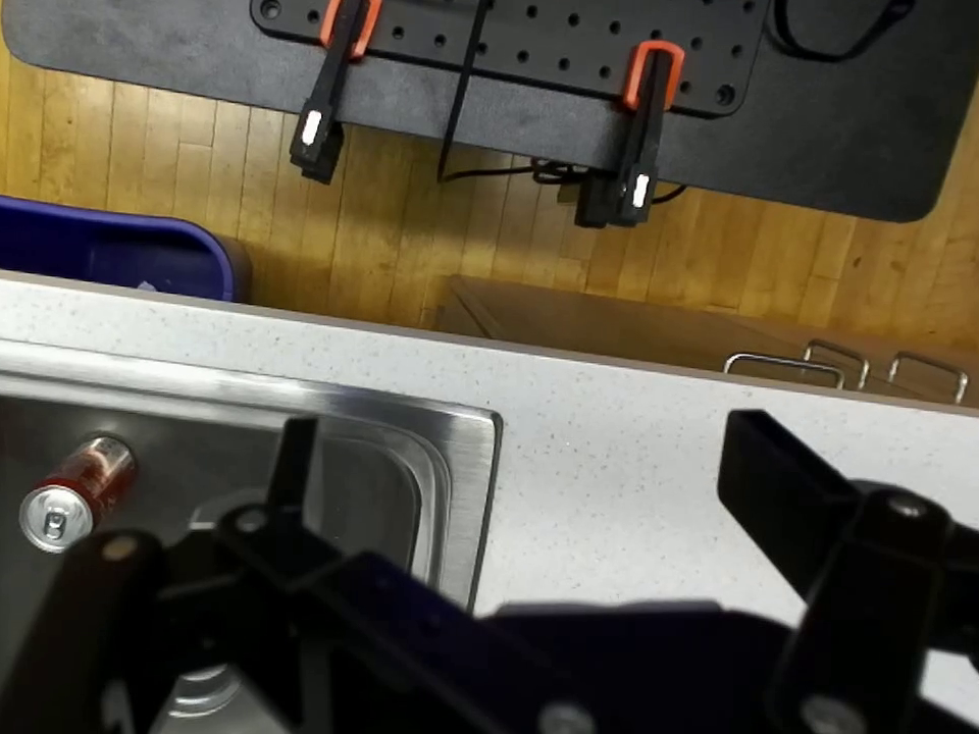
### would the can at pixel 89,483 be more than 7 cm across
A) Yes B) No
B)

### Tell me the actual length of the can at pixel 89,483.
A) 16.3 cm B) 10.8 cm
B)

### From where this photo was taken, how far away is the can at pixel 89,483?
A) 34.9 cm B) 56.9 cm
B)

